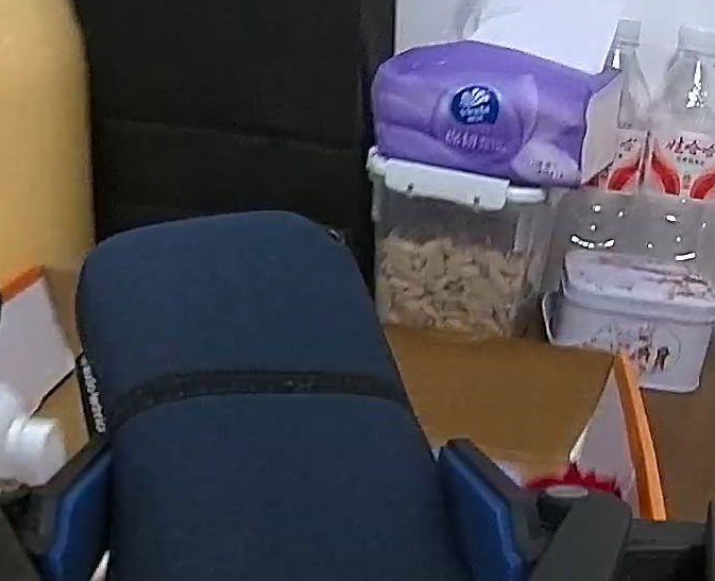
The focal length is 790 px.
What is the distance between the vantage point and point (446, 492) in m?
0.123

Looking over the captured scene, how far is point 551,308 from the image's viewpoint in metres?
0.529

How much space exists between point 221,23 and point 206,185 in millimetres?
115

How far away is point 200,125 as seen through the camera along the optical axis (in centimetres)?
53.6

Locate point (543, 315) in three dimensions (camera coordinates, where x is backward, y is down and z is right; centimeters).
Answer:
(-53.9, 1.8, 12.9)

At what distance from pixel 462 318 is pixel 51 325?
258 millimetres

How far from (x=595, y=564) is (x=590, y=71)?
43.4 cm

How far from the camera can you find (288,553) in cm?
10.9

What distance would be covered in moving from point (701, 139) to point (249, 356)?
47.8 cm

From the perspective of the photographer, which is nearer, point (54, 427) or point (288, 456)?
point (288, 456)

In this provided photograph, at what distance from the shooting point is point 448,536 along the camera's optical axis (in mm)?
117

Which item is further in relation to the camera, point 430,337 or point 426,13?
point 426,13

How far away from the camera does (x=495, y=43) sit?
0.491 m

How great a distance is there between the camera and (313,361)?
14.0 cm

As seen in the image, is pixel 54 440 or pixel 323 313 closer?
pixel 323 313

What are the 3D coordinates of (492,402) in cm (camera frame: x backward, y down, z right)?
(-41.0, 5.9, 7.1)

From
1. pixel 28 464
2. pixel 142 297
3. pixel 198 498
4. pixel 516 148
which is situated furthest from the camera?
pixel 516 148

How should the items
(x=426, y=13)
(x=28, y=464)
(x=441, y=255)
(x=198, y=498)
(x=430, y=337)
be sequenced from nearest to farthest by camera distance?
(x=198, y=498) < (x=28, y=464) < (x=430, y=337) < (x=441, y=255) < (x=426, y=13)

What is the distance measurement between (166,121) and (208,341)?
1.432ft

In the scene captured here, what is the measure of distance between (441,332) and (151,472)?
11.48 inches

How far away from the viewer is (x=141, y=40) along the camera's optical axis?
52.7 centimetres

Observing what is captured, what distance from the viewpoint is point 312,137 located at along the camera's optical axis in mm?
513

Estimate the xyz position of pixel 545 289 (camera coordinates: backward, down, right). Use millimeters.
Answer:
(-538, 0, 130)
